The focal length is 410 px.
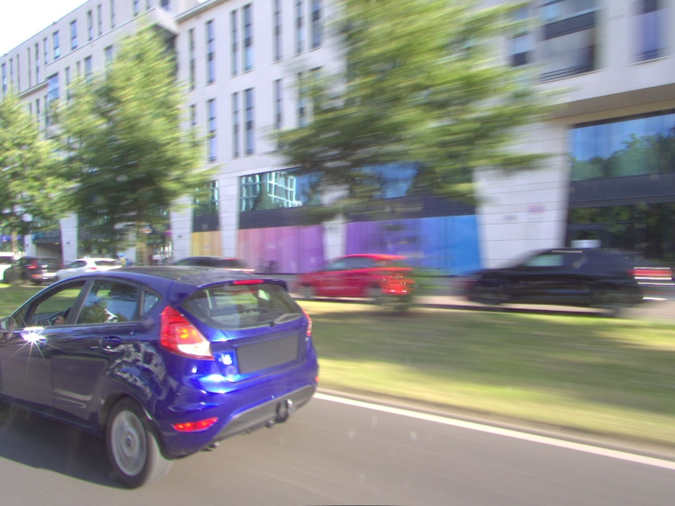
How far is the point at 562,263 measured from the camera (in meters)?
9.25

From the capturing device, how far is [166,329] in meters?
3.24

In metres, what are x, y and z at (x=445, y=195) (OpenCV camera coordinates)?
(2.27, -1.17, 8.66)

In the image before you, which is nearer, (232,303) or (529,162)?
(232,303)

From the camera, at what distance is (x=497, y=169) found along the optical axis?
30.0ft

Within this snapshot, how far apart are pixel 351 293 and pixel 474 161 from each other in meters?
5.40

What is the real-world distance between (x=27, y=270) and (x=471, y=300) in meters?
24.5

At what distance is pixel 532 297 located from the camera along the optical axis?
370 inches

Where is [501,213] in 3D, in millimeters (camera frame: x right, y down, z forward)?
(8165, -1878, 20275)

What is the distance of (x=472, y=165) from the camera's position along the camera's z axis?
8123mm

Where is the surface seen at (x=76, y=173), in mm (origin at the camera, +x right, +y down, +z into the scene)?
(-7616, -2242, 12512)

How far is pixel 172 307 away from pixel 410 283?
629 centimetres

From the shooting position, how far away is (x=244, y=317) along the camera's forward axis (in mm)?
2647

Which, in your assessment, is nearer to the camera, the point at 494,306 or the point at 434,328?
the point at 434,328

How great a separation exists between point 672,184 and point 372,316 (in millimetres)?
15597

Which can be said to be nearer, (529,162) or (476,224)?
(529,162)

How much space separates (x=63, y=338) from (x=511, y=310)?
9787 millimetres

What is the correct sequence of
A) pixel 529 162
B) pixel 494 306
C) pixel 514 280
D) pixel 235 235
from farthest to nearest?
pixel 235 235, pixel 494 306, pixel 514 280, pixel 529 162

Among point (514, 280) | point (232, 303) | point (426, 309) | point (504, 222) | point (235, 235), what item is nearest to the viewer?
point (232, 303)

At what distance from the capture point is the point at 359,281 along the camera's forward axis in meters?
12.0

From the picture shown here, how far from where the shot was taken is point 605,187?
58.9 ft

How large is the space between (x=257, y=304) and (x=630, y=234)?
1969 cm

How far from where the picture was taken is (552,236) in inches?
748
